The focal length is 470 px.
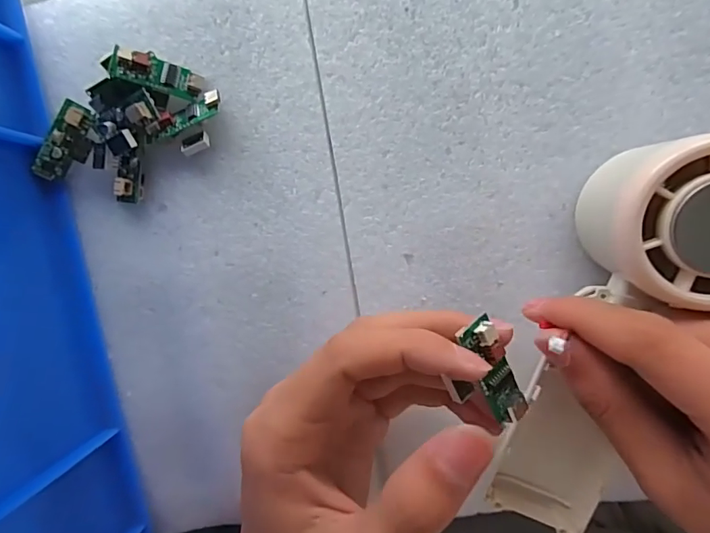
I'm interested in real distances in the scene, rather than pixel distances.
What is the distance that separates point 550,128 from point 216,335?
0.178 m

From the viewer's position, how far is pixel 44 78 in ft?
0.728

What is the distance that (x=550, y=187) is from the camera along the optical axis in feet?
0.673

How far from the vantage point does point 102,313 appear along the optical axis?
8.96 inches

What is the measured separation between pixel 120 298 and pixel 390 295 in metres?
0.133

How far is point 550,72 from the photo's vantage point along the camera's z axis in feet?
0.666

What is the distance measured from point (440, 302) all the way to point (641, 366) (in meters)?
0.080

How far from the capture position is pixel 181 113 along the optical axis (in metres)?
0.213

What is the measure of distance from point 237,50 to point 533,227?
0.512ft

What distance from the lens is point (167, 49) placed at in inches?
8.41

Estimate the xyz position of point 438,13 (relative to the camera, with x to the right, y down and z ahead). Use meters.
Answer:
(0.036, -0.110, 0.206)

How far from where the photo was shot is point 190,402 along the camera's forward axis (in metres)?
0.227

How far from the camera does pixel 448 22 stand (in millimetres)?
206

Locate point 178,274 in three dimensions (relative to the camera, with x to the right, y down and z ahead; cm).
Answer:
(-8.6, 0.4, 22.2)

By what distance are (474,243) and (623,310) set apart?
0.066 meters

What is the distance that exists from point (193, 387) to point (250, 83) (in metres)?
0.148

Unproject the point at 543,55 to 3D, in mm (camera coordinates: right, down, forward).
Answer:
(80, -90, 203)

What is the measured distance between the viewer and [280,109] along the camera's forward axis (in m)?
0.213
